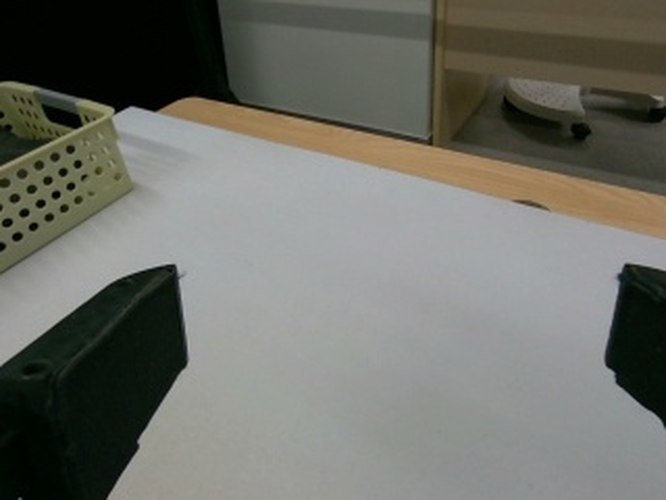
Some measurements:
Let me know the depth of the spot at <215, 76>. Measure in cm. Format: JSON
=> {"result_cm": 150.5}
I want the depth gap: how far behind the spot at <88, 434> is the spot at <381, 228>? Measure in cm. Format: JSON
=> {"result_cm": 32.6}
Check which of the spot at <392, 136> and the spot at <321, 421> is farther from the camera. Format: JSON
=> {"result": "spot at <392, 136>"}
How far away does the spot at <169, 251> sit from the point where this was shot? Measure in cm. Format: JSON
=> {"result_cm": 39.9}
